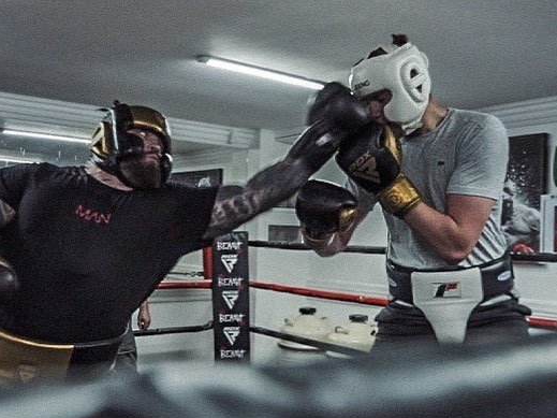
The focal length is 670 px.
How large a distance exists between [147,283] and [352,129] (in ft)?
2.07

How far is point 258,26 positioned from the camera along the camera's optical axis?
3913 mm

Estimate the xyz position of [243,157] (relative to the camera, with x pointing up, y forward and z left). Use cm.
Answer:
(60, 781, 42)

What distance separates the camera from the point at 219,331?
167 inches

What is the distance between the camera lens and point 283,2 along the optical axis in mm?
3536

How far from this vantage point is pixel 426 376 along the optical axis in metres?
0.23

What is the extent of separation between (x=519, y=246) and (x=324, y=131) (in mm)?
4228

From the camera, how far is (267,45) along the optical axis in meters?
4.29

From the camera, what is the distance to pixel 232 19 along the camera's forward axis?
150 inches

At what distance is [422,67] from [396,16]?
2.21 meters

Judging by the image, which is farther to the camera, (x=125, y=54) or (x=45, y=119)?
(x=45, y=119)

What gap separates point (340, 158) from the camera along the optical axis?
1642 mm

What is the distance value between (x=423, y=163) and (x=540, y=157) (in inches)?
164

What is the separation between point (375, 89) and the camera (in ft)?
5.36

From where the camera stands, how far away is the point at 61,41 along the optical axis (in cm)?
420

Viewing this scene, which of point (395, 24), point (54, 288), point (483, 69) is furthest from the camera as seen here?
point (483, 69)

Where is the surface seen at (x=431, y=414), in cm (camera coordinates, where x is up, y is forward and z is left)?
(-7, 22, -5)

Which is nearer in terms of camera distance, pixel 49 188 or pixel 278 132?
pixel 49 188

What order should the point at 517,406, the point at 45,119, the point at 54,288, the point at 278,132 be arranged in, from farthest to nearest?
1. the point at 278,132
2. the point at 45,119
3. the point at 54,288
4. the point at 517,406

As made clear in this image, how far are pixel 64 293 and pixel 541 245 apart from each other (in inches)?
179

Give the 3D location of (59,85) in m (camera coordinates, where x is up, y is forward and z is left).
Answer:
(1.01, 5.42, 1.80)

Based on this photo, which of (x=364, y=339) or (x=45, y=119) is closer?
(x=364, y=339)

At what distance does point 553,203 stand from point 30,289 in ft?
14.8
